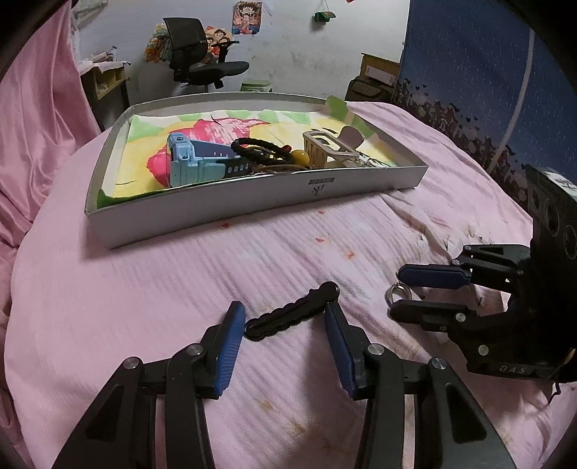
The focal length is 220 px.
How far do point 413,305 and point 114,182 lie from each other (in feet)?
0.834

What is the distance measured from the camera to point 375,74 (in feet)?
3.684

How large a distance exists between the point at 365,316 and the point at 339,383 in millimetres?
41

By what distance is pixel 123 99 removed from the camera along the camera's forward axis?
3.521 feet

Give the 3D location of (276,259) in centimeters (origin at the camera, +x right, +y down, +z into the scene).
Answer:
(-0.5, 0.5, 13.7)

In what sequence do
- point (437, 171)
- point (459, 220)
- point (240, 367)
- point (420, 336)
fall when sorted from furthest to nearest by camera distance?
point (437, 171), point (459, 220), point (420, 336), point (240, 367)

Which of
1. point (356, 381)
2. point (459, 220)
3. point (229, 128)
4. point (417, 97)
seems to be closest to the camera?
point (356, 381)

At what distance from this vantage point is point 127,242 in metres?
0.122

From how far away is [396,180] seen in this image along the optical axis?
0.694 feet

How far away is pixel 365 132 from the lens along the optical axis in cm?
30.3

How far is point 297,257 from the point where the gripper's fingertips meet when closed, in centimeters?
3.4

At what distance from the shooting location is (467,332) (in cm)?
8.6

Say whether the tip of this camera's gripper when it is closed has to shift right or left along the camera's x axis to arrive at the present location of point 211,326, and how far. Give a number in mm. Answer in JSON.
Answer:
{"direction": "left", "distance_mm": 34}

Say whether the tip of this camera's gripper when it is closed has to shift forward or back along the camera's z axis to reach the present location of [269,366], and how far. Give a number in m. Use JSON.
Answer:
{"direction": "back", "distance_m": 0.037}

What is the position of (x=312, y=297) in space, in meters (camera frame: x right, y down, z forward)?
(0.014, 0.024, 0.117)

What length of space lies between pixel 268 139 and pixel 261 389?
0.249 metres

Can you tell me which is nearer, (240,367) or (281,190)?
(240,367)

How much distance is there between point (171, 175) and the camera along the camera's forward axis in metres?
0.133

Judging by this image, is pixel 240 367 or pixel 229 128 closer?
pixel 240 367

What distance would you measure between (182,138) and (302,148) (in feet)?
0.475

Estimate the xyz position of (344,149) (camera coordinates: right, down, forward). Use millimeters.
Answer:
(58, -99, 194)

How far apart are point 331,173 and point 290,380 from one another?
0.141 meters

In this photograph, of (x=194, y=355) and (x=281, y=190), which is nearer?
(x=194, y=355)

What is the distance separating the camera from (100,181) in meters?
0.122

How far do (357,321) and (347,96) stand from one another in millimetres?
1701

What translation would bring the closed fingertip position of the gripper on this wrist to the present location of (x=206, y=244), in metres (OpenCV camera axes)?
(-0.050, -0.039, 0.005)

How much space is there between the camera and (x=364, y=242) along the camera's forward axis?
0.161m
